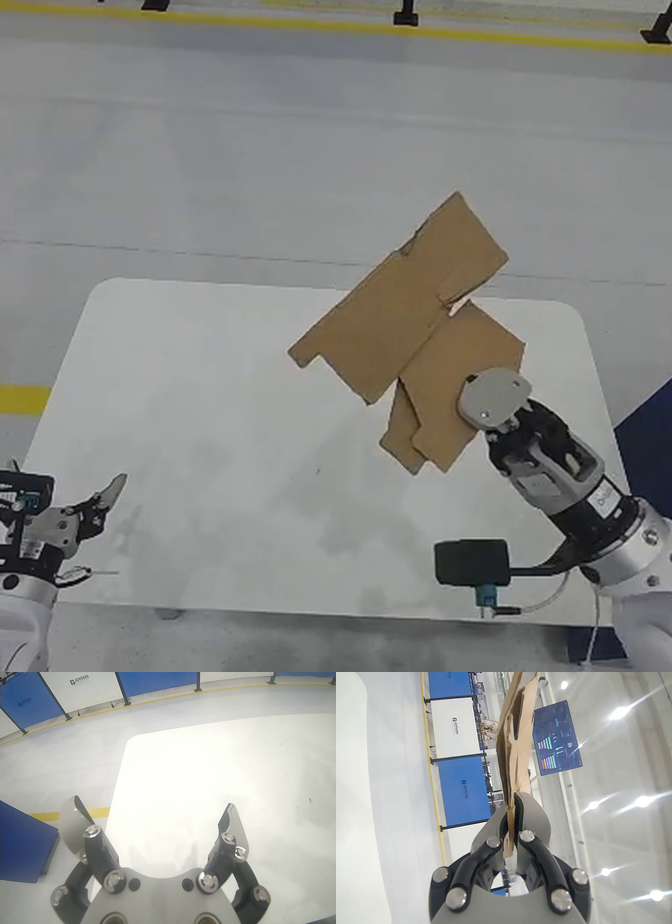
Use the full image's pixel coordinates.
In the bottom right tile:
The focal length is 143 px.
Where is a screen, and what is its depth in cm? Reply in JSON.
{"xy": [557, 738], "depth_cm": 378.5}
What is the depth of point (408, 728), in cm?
234.5
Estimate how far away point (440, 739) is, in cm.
321.9
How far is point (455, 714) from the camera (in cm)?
329.1
